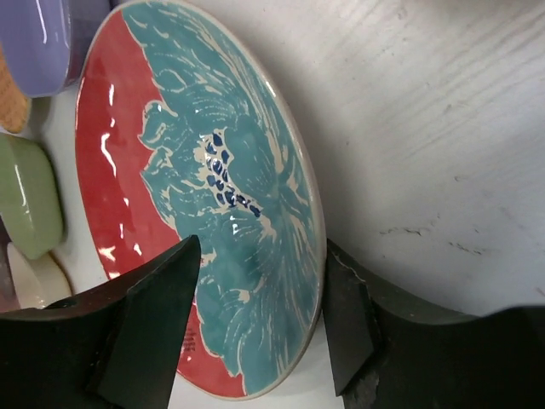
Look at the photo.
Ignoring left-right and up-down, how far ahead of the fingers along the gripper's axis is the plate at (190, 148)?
5 cm
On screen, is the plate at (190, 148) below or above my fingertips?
above
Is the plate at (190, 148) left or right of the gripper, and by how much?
left: 4 cm
